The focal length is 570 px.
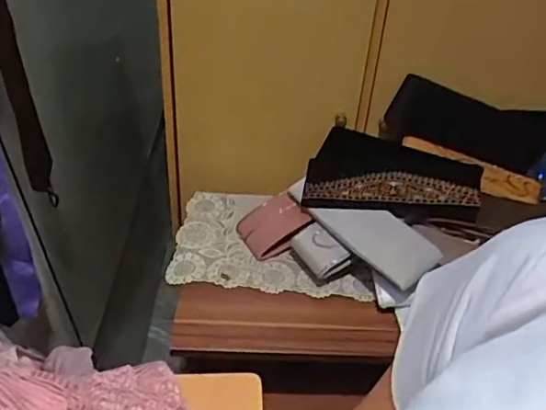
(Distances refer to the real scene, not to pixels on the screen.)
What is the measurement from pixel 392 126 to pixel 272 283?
0.392m

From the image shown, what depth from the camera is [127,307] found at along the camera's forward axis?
67.97 inches

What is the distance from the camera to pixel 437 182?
966 millimetres

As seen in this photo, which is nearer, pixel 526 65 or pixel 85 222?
pixel 526 65

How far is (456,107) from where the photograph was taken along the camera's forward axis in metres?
1.095

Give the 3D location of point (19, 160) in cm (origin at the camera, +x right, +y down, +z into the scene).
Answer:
(-38.7, -6.8, 86.9)

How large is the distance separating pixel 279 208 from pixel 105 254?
0.852 m

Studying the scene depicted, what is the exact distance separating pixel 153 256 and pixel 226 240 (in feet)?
2.687

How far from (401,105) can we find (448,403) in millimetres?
903

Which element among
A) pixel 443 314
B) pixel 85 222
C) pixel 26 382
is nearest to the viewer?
pixel 443 314

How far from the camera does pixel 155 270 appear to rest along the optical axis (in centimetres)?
179.7

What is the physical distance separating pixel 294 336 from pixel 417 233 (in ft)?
0.888

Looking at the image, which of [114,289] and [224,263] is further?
[114,289]

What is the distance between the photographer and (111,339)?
66.44 inches

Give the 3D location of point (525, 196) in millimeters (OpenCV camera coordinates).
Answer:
(483, -17, 1086)

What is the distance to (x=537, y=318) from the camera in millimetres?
219

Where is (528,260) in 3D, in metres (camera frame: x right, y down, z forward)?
(0.107, 0.023, 0.237)

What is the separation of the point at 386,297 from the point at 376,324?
0.168ft

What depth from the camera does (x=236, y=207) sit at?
1.101 metres

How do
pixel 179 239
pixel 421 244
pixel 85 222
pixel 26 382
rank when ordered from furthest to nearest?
pixel 85 222 → pixel 179 239 → pixel 421 244 → pixel 26 382

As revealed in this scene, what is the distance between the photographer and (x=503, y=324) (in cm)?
23.0

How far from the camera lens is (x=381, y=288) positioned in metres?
0.898

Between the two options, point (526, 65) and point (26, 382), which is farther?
point (526, 65)
